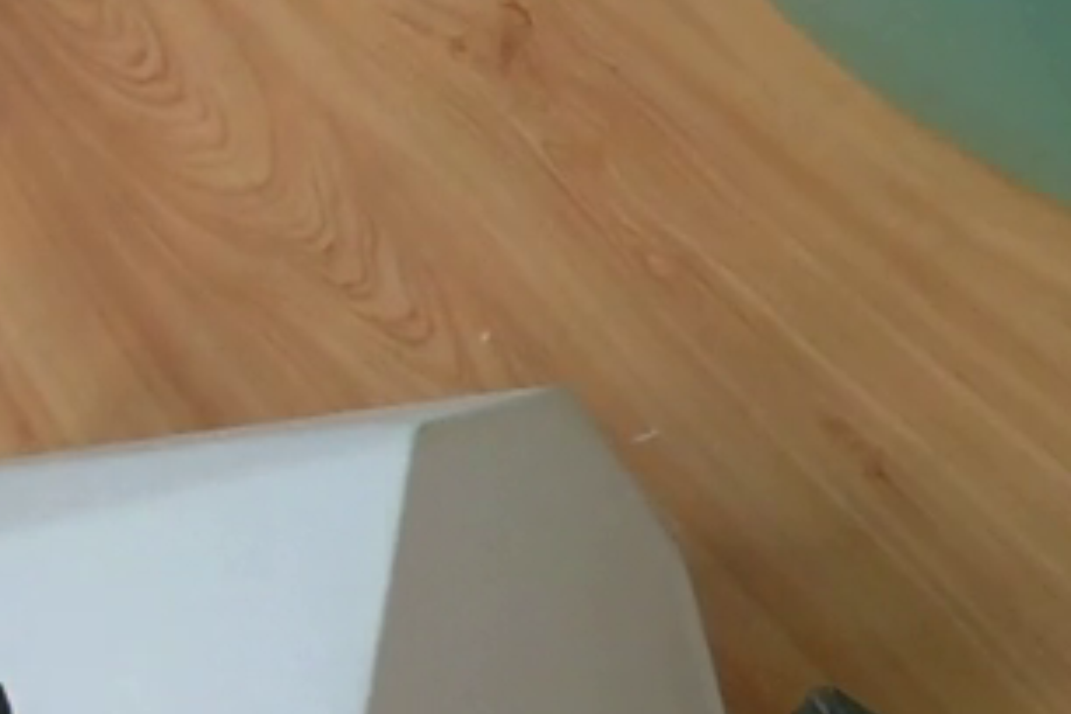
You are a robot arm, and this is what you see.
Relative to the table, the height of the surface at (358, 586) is 6 inches.
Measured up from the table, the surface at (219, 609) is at 6 inches.
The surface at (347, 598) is 6 inches above the table.
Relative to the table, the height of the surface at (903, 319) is 0 inches.
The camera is 12 inches above the table.
